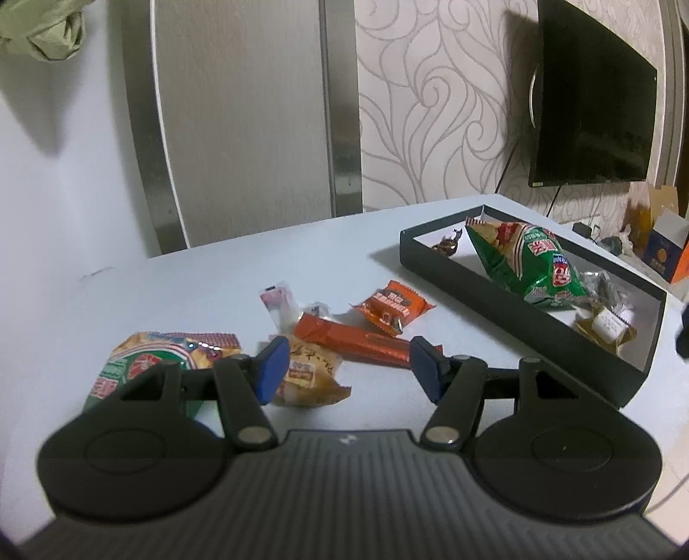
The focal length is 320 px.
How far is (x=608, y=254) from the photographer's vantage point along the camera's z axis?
391mm

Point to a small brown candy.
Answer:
(448, 246)

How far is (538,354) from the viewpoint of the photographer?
0.245 metres

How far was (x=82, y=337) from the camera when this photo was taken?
0.897 ft

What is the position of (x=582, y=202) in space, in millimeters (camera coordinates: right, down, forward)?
(849, -235, 924)

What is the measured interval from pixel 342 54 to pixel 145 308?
481 mm

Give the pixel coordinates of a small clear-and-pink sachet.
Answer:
(278, 302)

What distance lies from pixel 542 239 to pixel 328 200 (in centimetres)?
39.8

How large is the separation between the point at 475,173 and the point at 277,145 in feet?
1.593

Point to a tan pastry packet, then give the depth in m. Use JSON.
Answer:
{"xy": [308, 375], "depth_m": 0.203}

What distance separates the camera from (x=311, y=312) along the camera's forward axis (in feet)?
1.025

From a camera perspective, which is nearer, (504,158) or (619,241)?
(504,158)

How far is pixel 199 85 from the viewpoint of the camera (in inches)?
16.19

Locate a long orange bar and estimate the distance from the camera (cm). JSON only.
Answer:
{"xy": [362, 340], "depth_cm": 24.8}

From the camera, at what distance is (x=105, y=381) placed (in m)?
0.157

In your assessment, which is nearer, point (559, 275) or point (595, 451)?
point (595, 451)

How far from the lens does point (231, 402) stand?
73 millimetres

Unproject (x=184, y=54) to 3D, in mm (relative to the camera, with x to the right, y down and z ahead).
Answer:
(-261, -337, 375)

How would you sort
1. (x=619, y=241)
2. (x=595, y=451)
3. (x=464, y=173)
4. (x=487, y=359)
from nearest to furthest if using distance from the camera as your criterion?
(x=595, y=451) → (x=487, y=359) → (x=464, y=173) → (x=619, y=241)

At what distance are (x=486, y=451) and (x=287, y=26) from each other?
22.46 inches

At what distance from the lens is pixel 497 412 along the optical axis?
0.195 m

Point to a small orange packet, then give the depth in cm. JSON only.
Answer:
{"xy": [392, 306], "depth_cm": 28.2}
